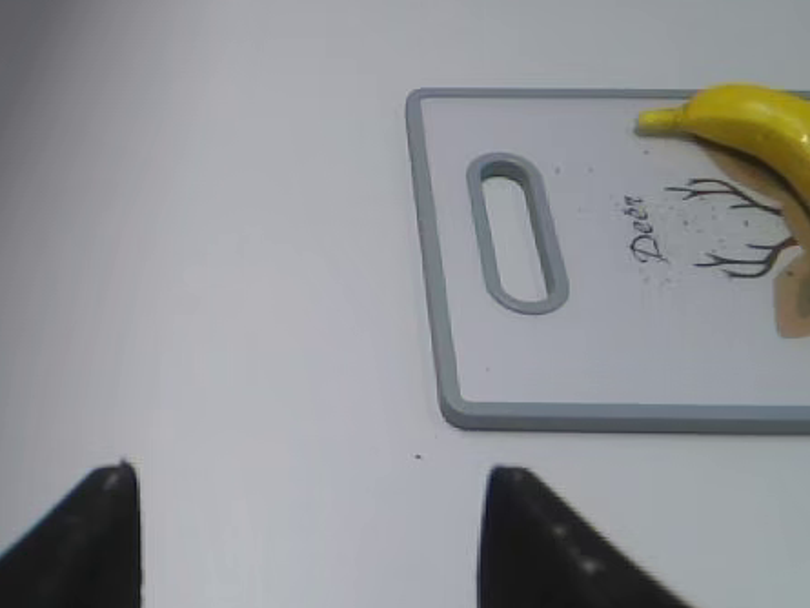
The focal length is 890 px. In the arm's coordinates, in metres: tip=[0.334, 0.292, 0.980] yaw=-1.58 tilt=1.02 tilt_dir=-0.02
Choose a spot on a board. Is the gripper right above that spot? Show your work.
Board: at (617, 414)
Where the gripper would land: below the image
Error right in the image ~ 0.142 m
Error up in the image ~ 0.152 m
Image right, in the arm's axes = (cos(yaw), sin(yaw)) = (cos(-1.58), sin(-1.58)) = (-0.009, -1.000)
Image up, in the arm's axes = (-sin(yaw), cos(yaw)) = (1.000, -0.009)
Move = error right * image right + error up * image up = 0.142 * (-0.009, -1.000) + 0.152 * (1.000, -0.009) = (0.151, -0.143) m
New position = tip + move = (0.334, 0.292) + (0.151, -0.143) = (0.485, 0.149) m
Length of the move = sqrt(0.151**2 + (-0.143)**2) = 0.208 m
Lined up (within 0.02 m)? 0.208 >= 0.02, so no
